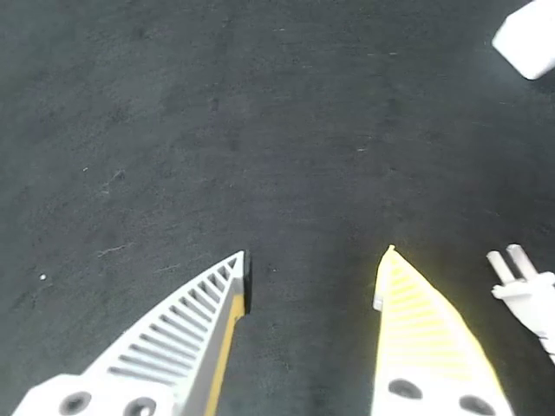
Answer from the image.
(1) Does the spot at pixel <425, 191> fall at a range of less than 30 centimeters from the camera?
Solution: yes
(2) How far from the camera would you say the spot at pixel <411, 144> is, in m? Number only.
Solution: 0.199
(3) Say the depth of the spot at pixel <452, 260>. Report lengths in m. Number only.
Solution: 0.182
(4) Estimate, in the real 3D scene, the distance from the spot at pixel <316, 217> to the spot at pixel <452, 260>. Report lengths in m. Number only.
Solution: 0.065
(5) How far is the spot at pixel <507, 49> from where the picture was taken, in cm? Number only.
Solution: 20.2
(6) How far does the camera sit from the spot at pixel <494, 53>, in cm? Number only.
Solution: 20.9
